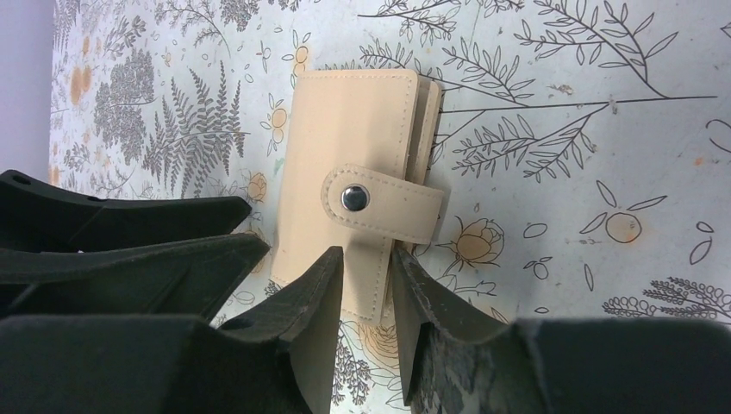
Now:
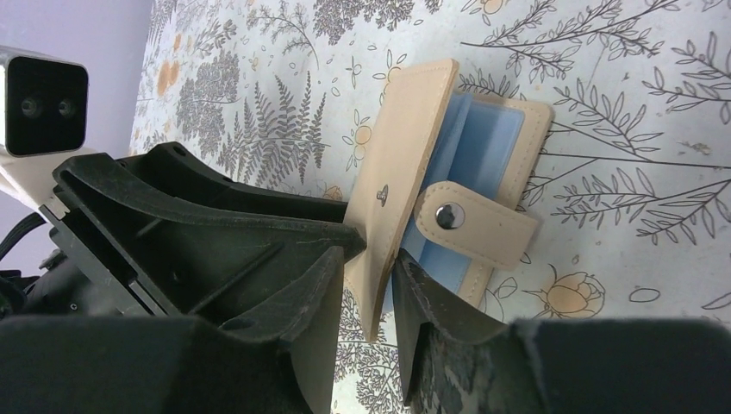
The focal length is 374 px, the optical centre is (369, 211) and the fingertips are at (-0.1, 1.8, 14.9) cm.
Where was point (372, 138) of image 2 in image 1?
[288, 120]
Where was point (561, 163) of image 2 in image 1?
[456, 119]
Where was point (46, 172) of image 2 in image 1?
out of view
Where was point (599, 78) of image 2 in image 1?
[478, 35]
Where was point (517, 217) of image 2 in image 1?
[420, 190]
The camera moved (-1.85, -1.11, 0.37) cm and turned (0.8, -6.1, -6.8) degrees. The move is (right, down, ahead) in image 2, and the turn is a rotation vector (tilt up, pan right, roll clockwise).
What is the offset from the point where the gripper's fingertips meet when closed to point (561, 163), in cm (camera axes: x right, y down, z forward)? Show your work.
Match in image 1: (456, 119)
Lens distortion: small
With the camera's turn undone = (456, 119) rotated by (-0.8, 6.1, 6.8) degrees = (509, 135)
Disparity in x = 509 - 561 = -52 px
Pixels from centre = 509 - 369 = 140 px
Depth = (focal length × move right - pixels from centre × move ahead) / disparity = (374 × (-1.85) - 140 × 0.37) / (-52) = (-691.9 - 51.8) / (-52) = -743.7 / (-52) = 14.3 cm
Right of the camera = (x - centre x) × depth / focal length = (561 - 369) × 14.3 / 374 = 7.3 cm
Down from the camera = (y - centre y) × depth / focal length = (163 - 211) × 14.3 / 374 = -1.8 cm
Offset = (right, down, depth) - fingertips = (7.3, -1.8, 14.3) - (-0.1, 1.8, 14.9) = (7.4, -3.6, -0.6) cm
Would closing now pinch that exact spot? no
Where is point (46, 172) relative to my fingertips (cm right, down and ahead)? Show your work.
Match in image 1: out of view, so can't triangulate
Depth by eye ≈ 16.2 cm
Right of the camera ≈ -14.2 cm
Down from the camera ≈ -1.7 cm
Offset = (right, down, depth) - fingertips = (-14.2, -1.7, 16.2) - (-0.1, 1.8, 14.9) = (-14.1, -3.5, 1.3) cm
Would closing now pinch that exact spot? no
